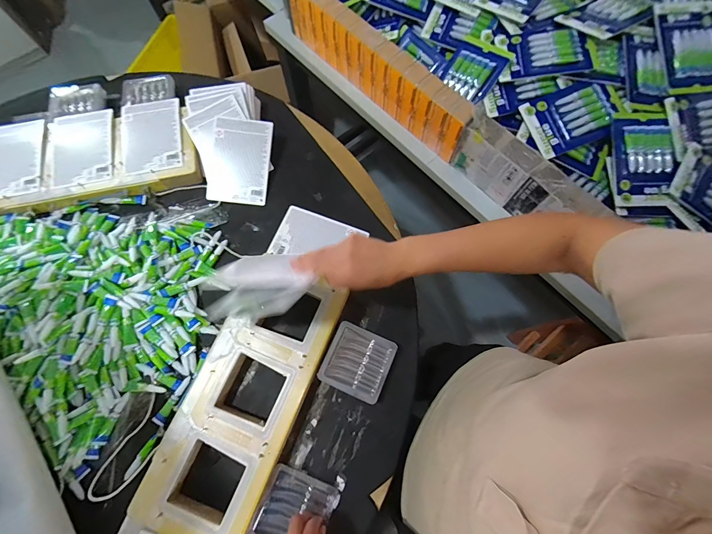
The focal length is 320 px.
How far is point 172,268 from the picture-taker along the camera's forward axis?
1.873 feet

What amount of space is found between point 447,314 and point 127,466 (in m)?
1.11

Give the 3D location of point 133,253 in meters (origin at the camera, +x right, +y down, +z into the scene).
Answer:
(-0.399, -0.025, 0.565)

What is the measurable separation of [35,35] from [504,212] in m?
2.59

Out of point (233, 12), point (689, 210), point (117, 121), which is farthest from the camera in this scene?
point (233, 12)

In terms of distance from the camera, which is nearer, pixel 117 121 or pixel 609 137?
pixel 609 137

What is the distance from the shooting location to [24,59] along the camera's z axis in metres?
1.71

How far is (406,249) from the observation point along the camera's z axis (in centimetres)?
40.6

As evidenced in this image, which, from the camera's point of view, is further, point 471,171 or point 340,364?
point 471,171

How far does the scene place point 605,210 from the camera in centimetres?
50.4

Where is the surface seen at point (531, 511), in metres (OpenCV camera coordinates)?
(0.121, 0.169, 0.218)

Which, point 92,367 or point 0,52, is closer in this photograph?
point 92,367

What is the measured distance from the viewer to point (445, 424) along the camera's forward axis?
420mm

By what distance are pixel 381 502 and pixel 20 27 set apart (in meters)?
2.62

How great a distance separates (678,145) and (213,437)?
922 mm

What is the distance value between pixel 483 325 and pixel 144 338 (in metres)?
1.24

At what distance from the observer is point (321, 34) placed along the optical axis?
2.286ft

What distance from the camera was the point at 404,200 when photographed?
1587 millimetres

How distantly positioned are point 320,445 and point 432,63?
2.523 feet

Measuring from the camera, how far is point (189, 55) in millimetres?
1199

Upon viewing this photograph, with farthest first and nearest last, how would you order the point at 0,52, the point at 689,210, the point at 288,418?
1. the point at 0,52
2. the point at 689,210
3. the point at 288,418

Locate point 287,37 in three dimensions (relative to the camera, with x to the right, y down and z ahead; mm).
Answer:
(-169, -565, 775)

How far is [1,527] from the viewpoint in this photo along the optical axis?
1.332ft
